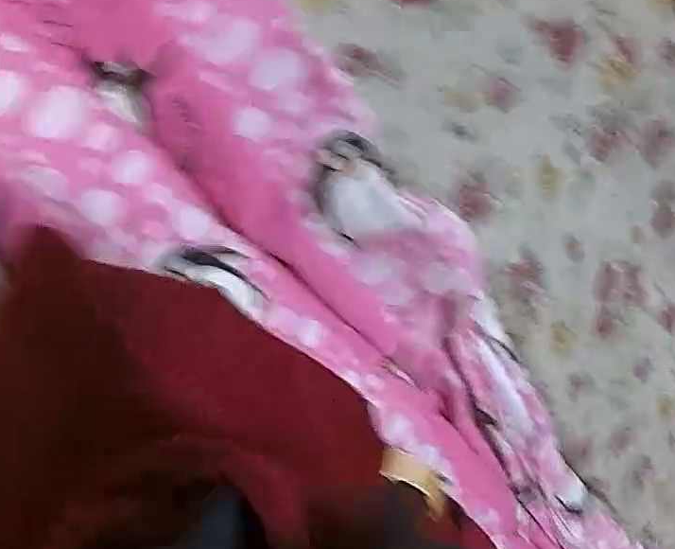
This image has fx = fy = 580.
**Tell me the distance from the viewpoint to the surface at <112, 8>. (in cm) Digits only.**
22

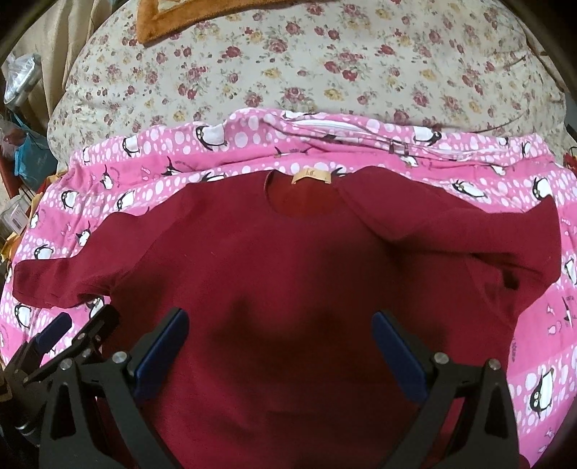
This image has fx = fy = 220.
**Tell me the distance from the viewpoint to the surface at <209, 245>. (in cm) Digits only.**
21

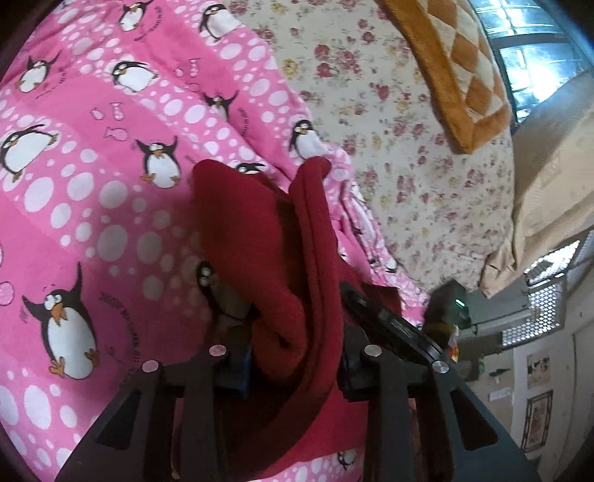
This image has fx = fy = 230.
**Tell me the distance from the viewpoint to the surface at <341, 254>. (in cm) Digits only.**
36

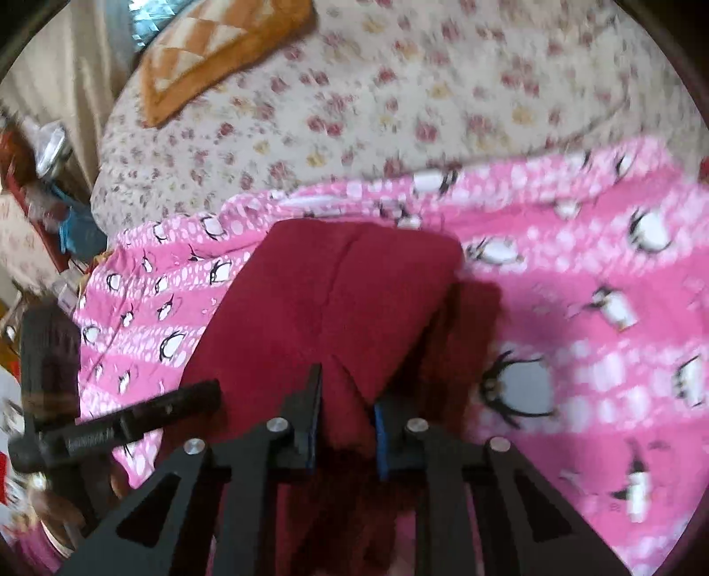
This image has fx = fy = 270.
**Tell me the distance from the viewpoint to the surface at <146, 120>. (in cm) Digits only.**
37

